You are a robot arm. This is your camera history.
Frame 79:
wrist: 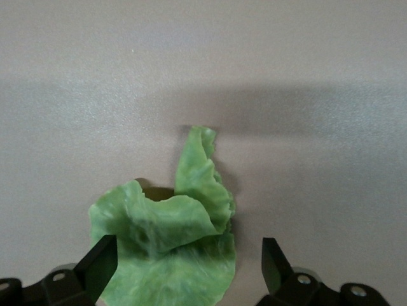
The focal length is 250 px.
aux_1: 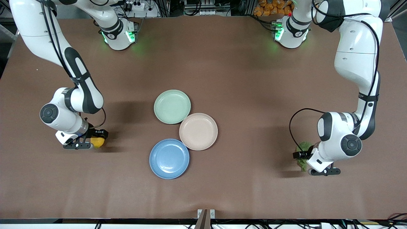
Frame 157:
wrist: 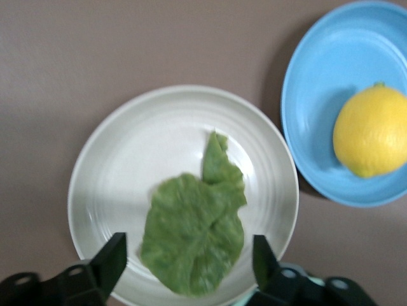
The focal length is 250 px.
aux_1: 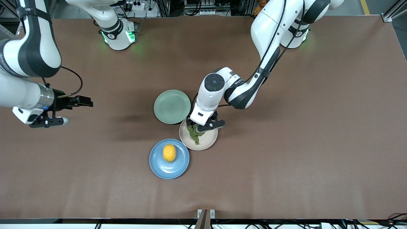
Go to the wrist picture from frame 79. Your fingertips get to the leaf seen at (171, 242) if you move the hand 12 mm to the left, 8 mm up and 8 mm back.
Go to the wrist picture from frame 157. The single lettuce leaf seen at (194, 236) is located 58 mm from the end effector's fingertips.
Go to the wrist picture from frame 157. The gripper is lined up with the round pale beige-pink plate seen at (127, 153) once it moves 55 mm to the left and 60 mm up.
